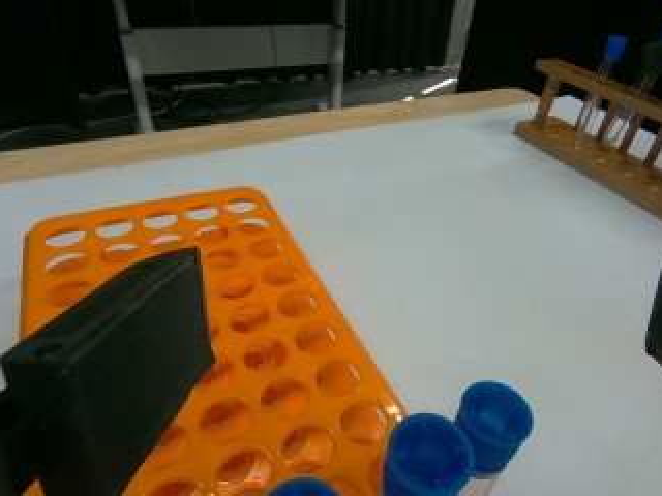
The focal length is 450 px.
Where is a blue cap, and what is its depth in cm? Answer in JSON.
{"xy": [495, 418], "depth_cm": 10.5}
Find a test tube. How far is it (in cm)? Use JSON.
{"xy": [617, 42], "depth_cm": 41.4}
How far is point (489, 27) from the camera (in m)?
1.422
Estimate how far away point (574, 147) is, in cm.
48.2
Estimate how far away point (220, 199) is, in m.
0.271
